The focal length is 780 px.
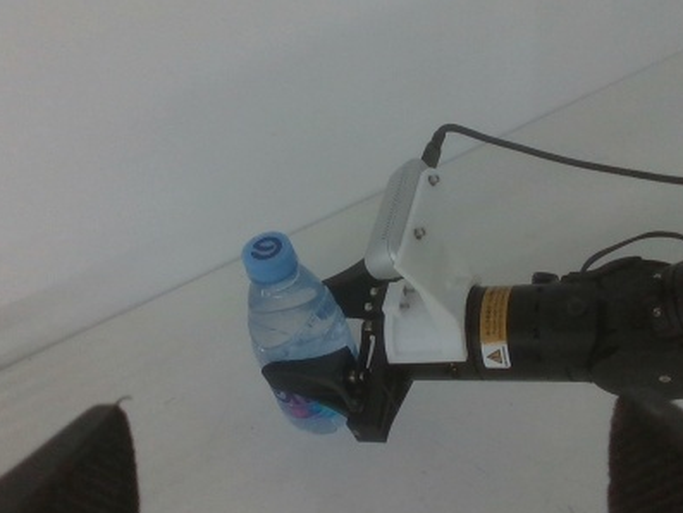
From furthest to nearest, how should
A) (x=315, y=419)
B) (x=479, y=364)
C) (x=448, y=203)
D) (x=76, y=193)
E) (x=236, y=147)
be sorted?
(x=448, y=203) → (x=236, y=147) → (x=76, y=193) → (x=315, y=419) → (x=479, y=364)

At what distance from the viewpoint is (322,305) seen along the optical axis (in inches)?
18.60

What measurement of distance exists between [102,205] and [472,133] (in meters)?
0.354

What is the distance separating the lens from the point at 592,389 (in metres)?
0.549

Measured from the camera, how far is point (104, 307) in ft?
2.213

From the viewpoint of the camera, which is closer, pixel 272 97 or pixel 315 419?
pixel 315 419

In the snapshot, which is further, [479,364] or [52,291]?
[52,291]

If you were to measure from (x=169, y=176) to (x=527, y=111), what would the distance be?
1.207ft

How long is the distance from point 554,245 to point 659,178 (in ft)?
0.408

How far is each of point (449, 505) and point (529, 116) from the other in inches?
16.91

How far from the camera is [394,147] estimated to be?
722 millimetres

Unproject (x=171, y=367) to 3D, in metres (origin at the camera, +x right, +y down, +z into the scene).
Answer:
(-0.137, 0.090, 0.632)

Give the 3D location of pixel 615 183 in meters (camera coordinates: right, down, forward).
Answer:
(0.247, -0.066, 0.701)

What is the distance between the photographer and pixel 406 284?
1.387 ft

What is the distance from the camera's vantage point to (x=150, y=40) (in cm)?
55.3

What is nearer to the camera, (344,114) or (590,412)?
(590,412)

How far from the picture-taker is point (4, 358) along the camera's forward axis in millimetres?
658

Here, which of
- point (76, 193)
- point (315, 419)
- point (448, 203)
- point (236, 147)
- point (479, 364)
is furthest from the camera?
point (448, 203)

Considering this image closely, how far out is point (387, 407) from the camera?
47.3 centimetres

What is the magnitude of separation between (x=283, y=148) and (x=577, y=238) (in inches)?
10.29

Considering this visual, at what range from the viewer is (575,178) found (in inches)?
28.10

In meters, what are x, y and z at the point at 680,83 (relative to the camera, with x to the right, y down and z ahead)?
(0.346, -0.176, 0.792)

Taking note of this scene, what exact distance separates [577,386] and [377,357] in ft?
0.570
